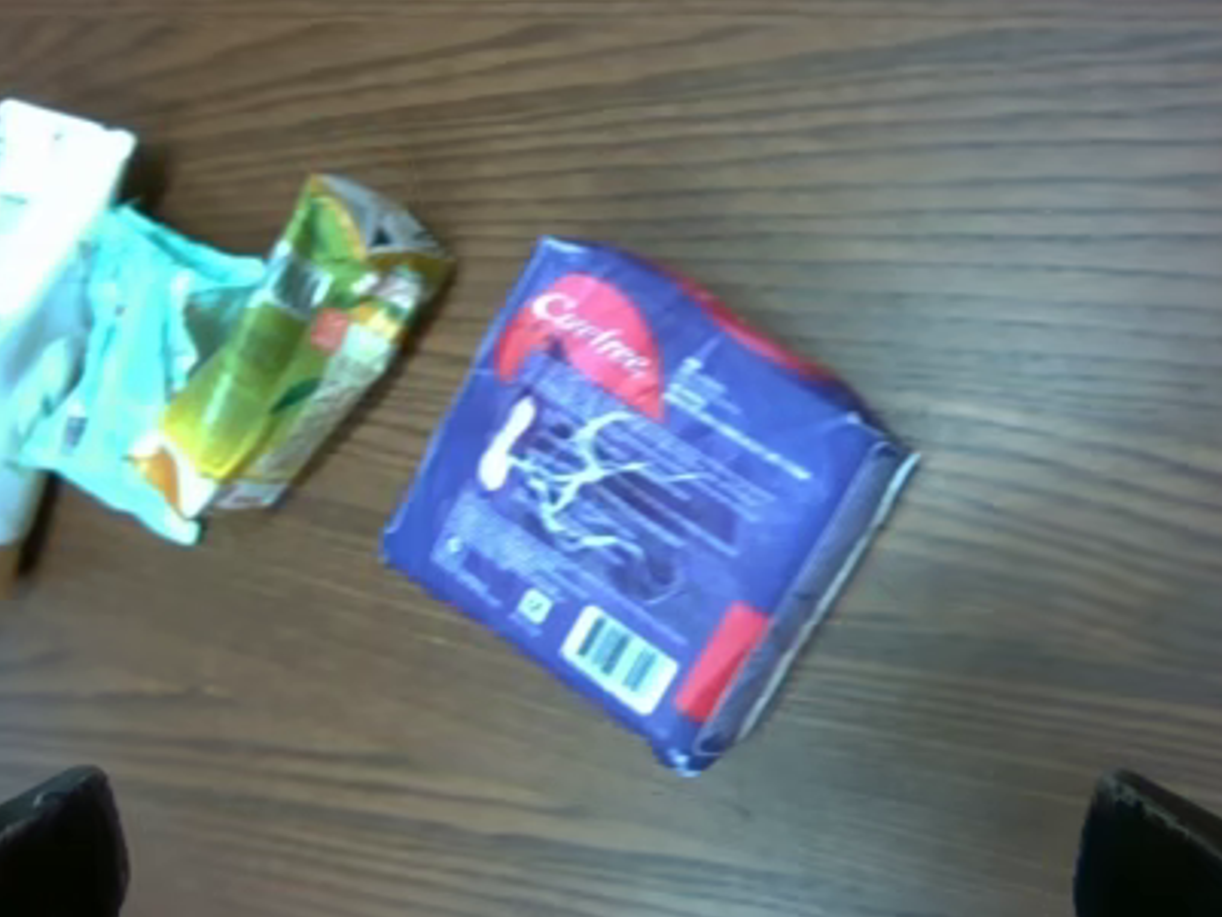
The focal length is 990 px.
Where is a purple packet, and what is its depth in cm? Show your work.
Pixel: (659, 479)
Edges: (463, 387), (821, 613)
Size in the image = √((821 − 463)² + (613 − 387)²) = 423 px
Physical size ≈ 13.0 cm
Depth = focal length × physical size ÷ size in the image = 990 × 13.0 ÷ 423 = 30.4 cm
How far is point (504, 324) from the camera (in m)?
0.310
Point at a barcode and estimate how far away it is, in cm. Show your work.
Pixel: (607, 650)
Edges: (573, 630), (664, 691)
Size in the image = √((664 − 573)² + (691 − 630)²) = 110 px
Physical size ≈ 3.3 cm
Depth = focal length × physical size ÷ size in the image = 990 × 3.3 ÷ 110 = 29.7 cm
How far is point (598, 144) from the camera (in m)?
0.361
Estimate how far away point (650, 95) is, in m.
0.354
